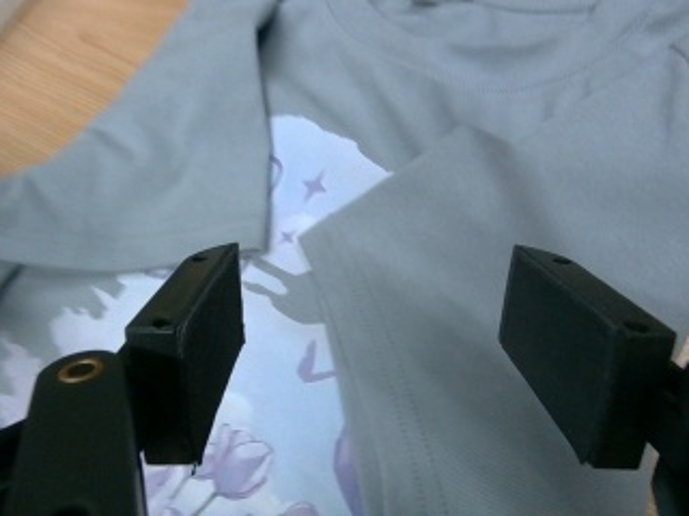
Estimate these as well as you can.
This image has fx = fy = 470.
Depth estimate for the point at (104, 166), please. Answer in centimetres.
Its depth is about 23.9 centimetres.
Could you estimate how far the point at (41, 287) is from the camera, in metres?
Around 0.224 metres.
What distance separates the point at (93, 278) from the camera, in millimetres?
Roughly 218 millimetres from the viewpoint.
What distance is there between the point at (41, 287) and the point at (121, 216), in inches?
Approximately 2.1 inches.
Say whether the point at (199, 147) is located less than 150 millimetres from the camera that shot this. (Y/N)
N
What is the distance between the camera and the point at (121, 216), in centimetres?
22.6 centimetres, roughly.
